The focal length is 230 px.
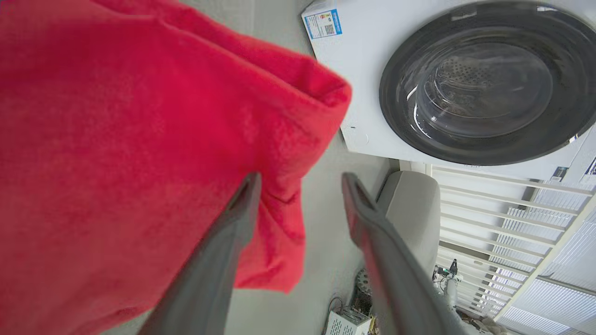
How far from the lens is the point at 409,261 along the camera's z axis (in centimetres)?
6.5

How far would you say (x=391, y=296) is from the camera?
59mm

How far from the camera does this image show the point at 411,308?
0.180 feet

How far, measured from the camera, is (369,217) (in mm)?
79

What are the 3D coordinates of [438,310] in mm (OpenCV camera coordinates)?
(34, 35, 53)

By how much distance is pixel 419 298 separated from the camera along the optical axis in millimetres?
56

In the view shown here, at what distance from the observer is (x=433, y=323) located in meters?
0.052

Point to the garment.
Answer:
[117, 139]

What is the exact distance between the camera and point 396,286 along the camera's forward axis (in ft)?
0.198

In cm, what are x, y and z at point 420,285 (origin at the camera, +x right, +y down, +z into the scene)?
(3.2, 3.2, 5.9)

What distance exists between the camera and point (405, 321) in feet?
0.176
